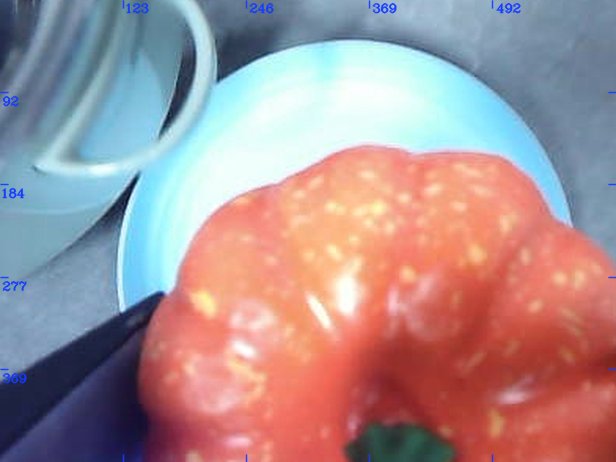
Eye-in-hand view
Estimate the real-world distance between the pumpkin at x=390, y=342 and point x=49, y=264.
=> 0.281 m
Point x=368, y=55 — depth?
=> 0.318 m
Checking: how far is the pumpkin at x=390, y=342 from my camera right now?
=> 0.092 m
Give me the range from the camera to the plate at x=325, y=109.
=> 0.335 m
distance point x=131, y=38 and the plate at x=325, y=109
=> 0.123 m
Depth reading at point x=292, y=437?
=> 0.093 m
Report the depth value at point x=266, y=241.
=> 0.101 m
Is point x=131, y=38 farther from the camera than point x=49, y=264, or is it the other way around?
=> Point x=49, y=264
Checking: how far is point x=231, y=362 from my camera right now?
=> 0.095 m
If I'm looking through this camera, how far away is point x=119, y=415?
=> 0.109 m
